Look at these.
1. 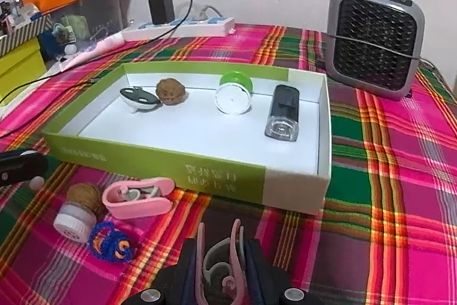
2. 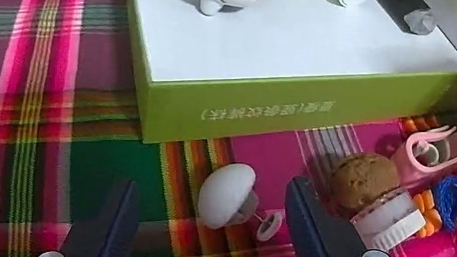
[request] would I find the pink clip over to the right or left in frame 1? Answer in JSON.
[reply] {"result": "left"}
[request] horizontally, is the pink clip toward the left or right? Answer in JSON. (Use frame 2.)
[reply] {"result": "right"}
